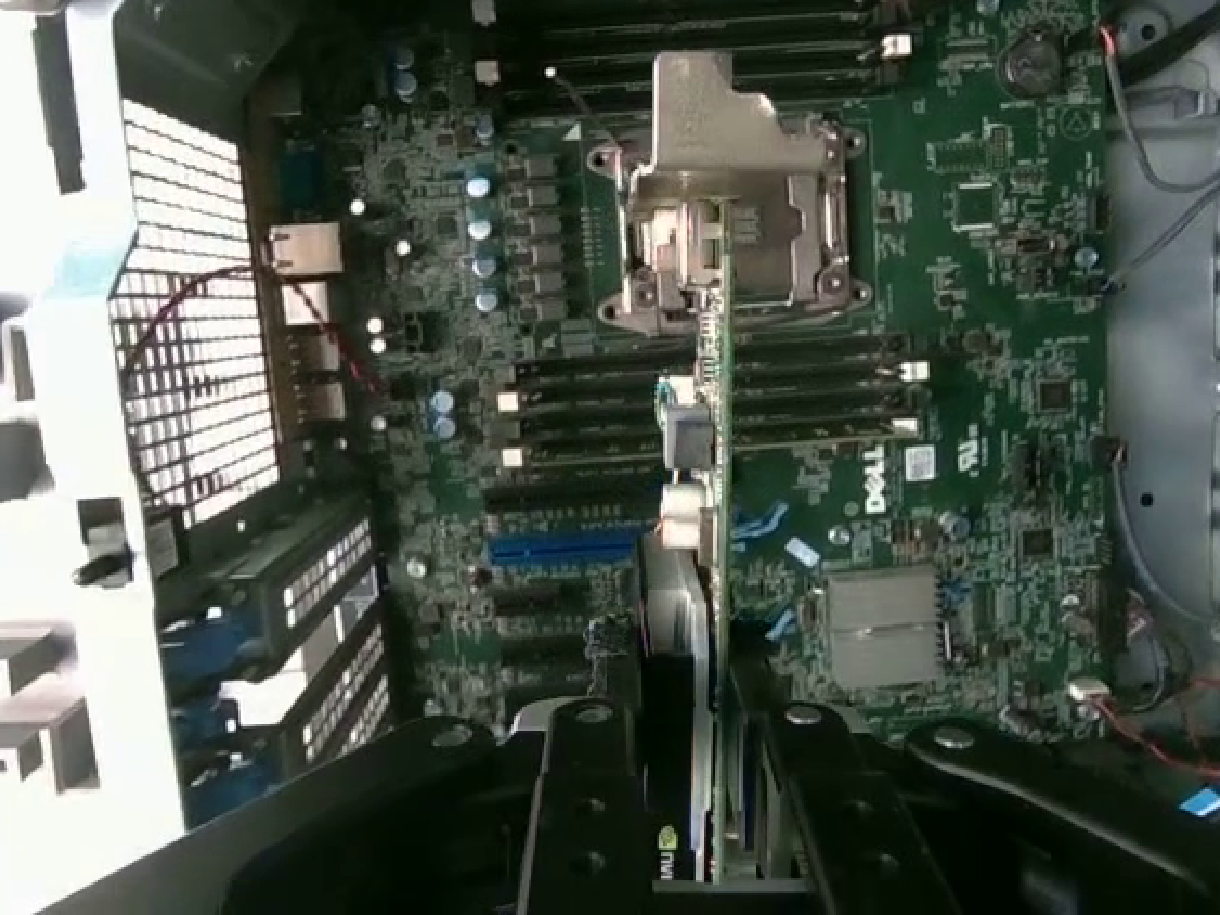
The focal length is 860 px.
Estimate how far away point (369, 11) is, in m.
0.307
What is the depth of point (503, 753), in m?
0.102
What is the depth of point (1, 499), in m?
0.326
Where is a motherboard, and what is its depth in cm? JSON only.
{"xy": [917, 356], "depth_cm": 31.2}
